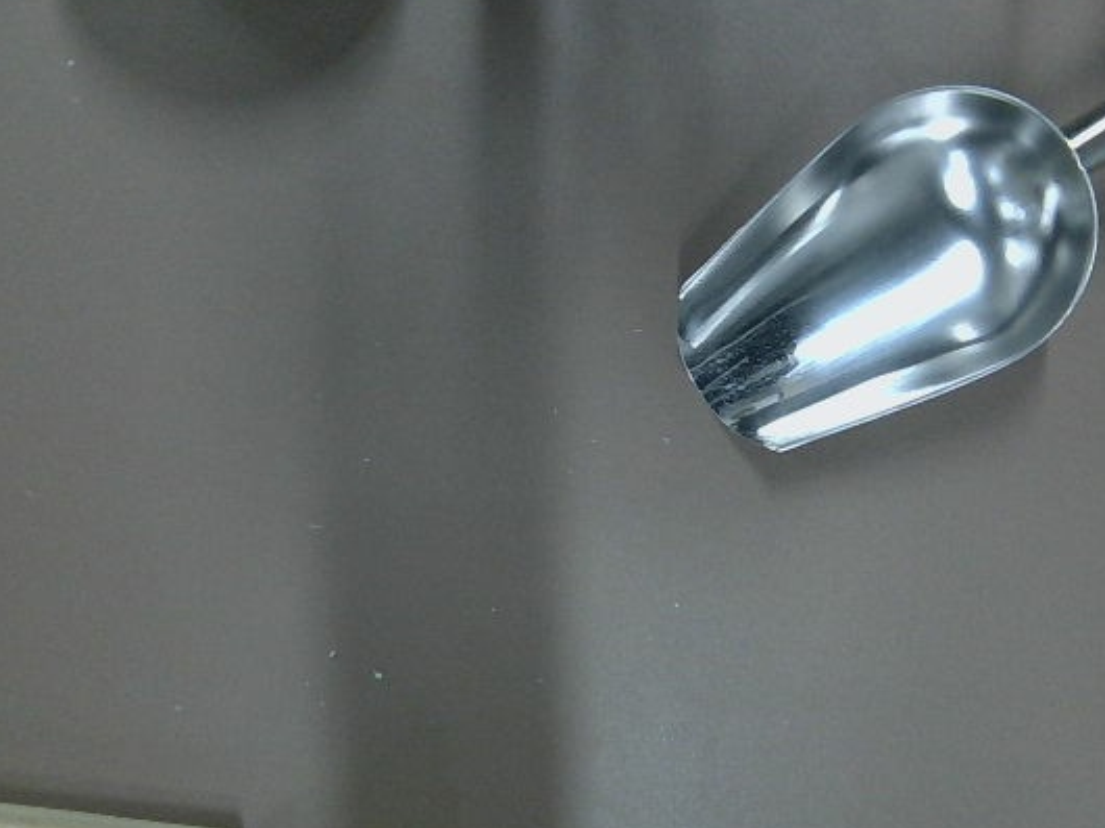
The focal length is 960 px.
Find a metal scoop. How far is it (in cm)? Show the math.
Location: (924, 253)
Opposite edges: (973, 88), (1064, 317)
Span in the image = √((1064 − 973)² + (317 − 88)²) = 246 px
True span ≈ 8.3 cm
Depth = focal length × true span / span in the image = 960 × 8.3 / 246 = 32.4 cm
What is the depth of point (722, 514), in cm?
36.8
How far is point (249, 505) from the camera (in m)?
0.371
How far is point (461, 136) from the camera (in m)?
0.365
